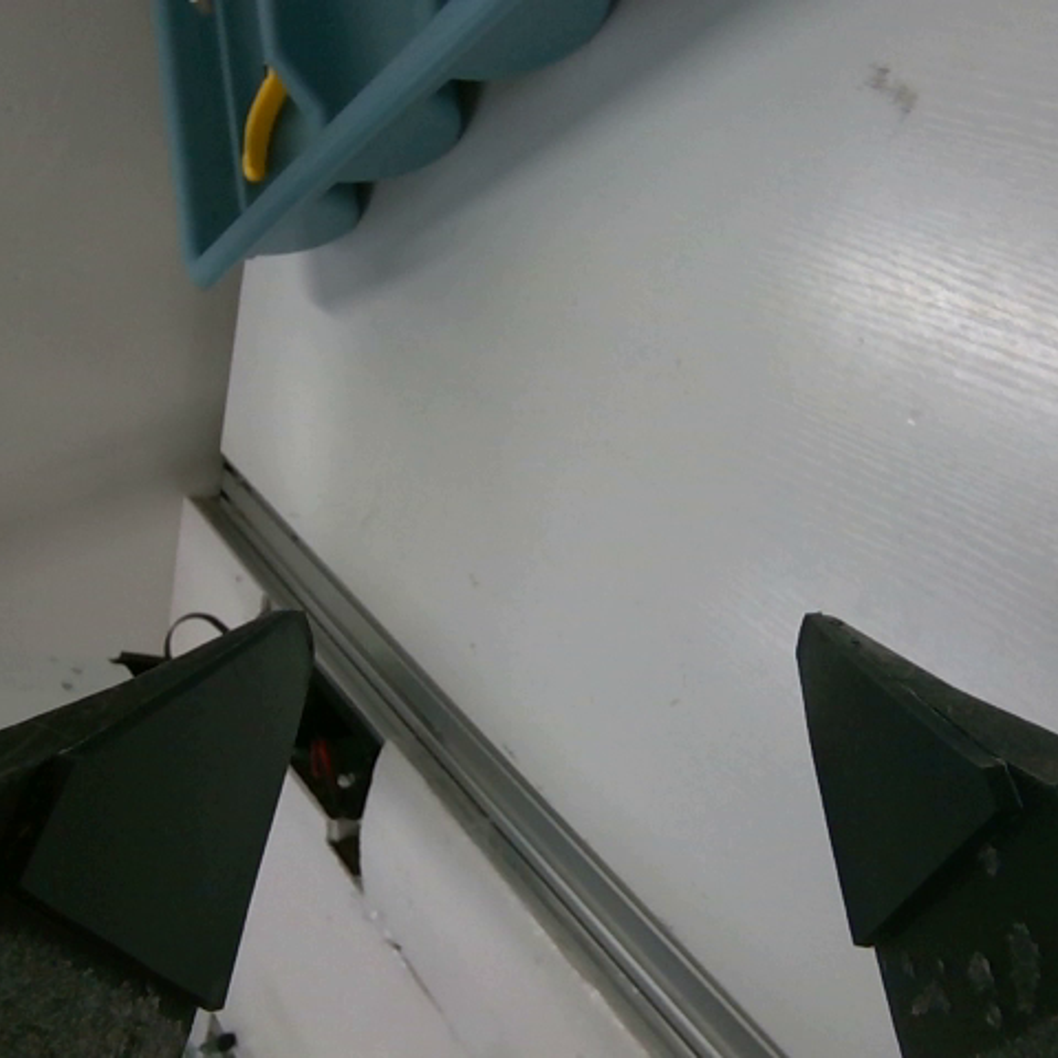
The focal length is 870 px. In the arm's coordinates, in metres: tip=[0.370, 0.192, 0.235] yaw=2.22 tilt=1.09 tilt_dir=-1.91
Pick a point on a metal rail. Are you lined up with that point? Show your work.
Metal rail: at (688, 1015)
Spot straight below the gripper: (1024, 564)
Gap right in the image: about -0.158 m
Gap up in the image: about -0.237 m
Image right, in the arm's axes = (cos(yaw), sin(yaw)) = (cos(2.22), sin(2.22)) = (-0.605, 0.797)
Image up, in the arm's axes = (-sin(yaw), cos(yaw)) = (-0.797, -0.605)
Move = gap right * image right + gap up * image up = -0.158 * (-0.605, 0.797) + (-0.237) * (-0.797, -0.605) = (0.284, 0.017) m
Goal = tip + move = (0.370, 0.192) + (0.284, 0.017) = (0.654, 0.209) m
Distance to move = sqrt(0.284^2 + 0.017^2) = 0.285 m
Lined up (within 0.02 m)? 0.285 >= 0.02, so no
